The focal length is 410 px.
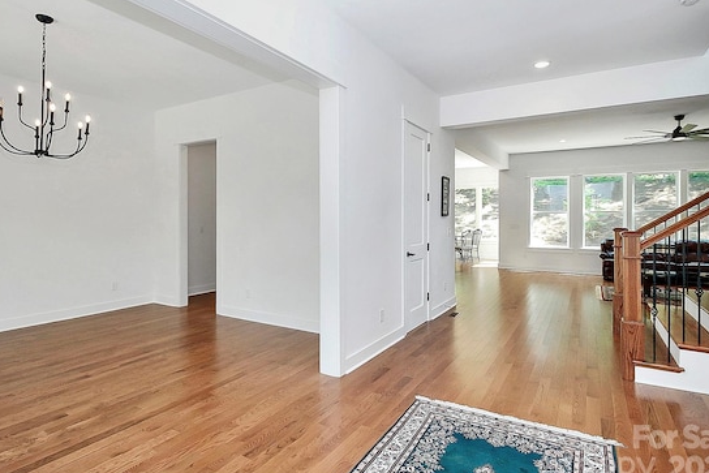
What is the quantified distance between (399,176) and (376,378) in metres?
2.03

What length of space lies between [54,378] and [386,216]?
10.1 ft

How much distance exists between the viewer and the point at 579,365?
3.55m

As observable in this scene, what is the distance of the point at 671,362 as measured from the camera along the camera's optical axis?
319 centimetres

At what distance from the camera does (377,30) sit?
3.43 meters

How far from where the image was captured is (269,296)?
5.02m

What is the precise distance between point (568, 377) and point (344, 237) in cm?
208

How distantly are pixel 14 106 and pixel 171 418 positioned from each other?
13.9ft

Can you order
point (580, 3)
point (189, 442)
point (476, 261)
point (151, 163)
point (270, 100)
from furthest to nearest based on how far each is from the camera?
point (476, 261), point (151, 163), point (270, 100), point (580, 3), point (189, 442)

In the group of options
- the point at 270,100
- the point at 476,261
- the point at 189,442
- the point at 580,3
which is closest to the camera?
the point at 189,442

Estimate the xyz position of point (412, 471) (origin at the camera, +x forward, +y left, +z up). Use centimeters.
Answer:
(207, -29, -116)

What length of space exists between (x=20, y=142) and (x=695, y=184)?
11335mm

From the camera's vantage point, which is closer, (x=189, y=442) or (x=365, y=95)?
(x=189, y=442)

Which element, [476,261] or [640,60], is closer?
[640,60]

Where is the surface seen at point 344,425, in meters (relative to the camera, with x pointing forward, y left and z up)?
(2.52, 0.06, -1.14)

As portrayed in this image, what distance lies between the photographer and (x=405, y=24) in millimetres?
3310

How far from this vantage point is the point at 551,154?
379 inches

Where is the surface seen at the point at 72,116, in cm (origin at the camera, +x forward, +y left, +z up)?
(503, 351, 149)

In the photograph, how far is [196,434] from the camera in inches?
95.2

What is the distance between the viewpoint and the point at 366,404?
9.23 feet

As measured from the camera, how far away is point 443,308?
18.0 feet

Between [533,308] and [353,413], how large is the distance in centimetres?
404

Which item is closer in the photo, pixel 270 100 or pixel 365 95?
pixel 365 95
